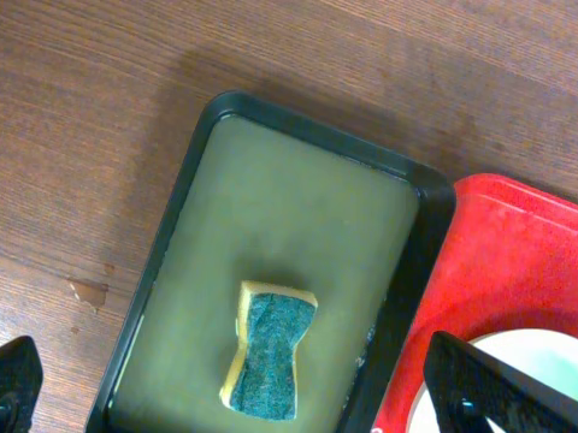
[request] Is the sponge on the left or right of the gripper as seen in the photo?
[reply] Right
[request] How far ahead of your fingertips is the red tray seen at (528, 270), counting only the way the gripper faces?
[reply] 19.6 cm
[request] Robot self-check: advance 7 cm in gripper direction; still short of the white plate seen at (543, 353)?
[reply] Yes
[request] how much further forward from the fingertips to the sponge
[reply] 15.0 cm
